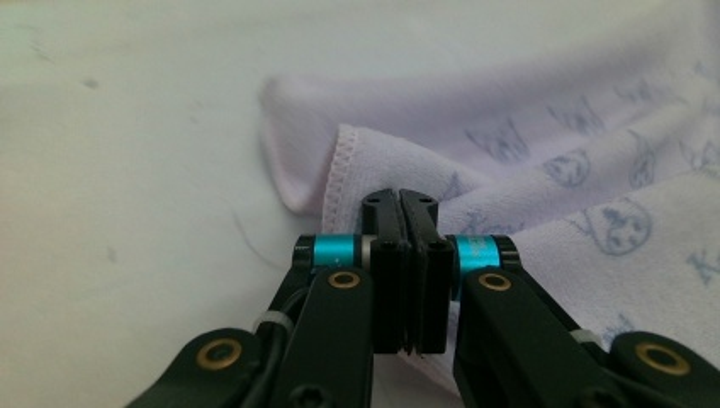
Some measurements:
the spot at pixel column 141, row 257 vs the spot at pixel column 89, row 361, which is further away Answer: spot at pixel column 141, row 257
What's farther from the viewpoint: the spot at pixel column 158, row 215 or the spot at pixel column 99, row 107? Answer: spot at pixel column 99, row 107
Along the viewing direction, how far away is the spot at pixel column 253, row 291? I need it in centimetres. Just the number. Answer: 12.2
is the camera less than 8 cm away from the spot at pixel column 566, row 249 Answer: No
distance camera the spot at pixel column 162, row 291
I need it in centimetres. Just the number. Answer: 11.9
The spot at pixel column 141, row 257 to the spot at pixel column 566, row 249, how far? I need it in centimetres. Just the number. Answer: 15.3
